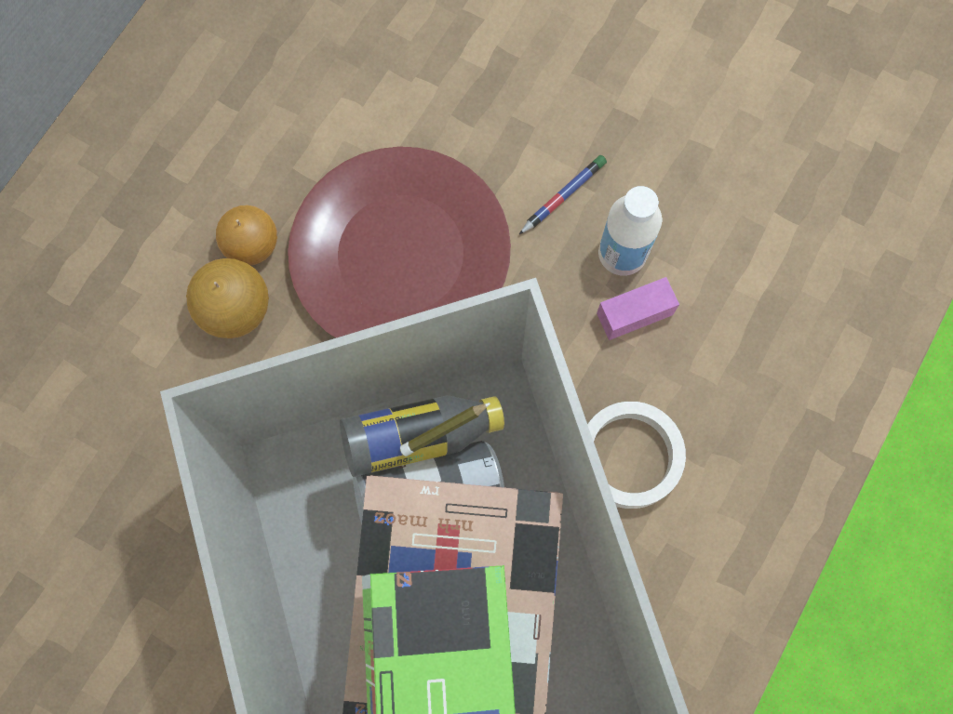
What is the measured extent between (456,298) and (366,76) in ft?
0.899

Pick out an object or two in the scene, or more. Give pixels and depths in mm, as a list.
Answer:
- block (637, 308): 951 mm

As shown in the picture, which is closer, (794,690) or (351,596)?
(351,596)

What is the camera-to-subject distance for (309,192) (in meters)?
1.004

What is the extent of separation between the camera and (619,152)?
1.031 metres

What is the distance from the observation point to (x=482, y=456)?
2.789 ft

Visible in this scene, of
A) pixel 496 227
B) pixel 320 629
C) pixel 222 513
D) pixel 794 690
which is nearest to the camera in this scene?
pixel 222 513

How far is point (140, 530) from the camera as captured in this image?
3.072 feet

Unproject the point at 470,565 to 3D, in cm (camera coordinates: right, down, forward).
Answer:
(-0.5, 16.6, 77.9)

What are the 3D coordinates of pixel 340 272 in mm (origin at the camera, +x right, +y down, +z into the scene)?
(-138, -85, 996)

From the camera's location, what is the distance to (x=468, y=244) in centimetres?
100.1

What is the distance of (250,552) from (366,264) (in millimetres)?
314

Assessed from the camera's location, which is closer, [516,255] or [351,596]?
[351,596]

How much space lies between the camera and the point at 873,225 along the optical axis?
1.007m

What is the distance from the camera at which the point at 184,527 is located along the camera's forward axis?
3.072 feet

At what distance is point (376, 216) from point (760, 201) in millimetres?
397

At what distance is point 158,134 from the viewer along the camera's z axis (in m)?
1.044

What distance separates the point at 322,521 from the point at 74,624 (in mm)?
247
